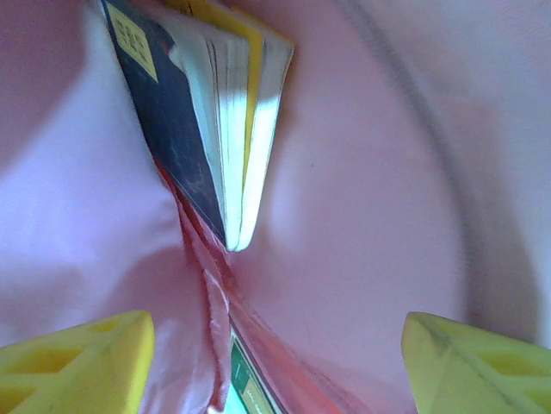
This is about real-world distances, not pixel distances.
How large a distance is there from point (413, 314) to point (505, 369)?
0.02m

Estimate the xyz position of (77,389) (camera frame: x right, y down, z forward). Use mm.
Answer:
(-35, 33, 61)

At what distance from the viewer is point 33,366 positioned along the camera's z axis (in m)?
0.07

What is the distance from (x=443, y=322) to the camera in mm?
83

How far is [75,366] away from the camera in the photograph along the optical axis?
0.207 ft

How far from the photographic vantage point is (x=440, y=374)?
7.4cm

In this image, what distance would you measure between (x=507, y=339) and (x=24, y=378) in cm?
9.7

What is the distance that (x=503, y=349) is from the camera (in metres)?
0.07

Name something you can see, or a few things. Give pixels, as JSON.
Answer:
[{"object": "yellow-covered book", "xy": [250, 52]}, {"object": "dark navy book", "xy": [164, 112]}]

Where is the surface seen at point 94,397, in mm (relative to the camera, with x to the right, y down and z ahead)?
(-35, 38, 66)

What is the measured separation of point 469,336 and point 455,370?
11 millimetres

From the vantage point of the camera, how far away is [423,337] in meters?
0.08

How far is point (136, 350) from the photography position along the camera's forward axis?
8.4 cm

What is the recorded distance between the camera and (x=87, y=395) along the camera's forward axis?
6.4 centimetres
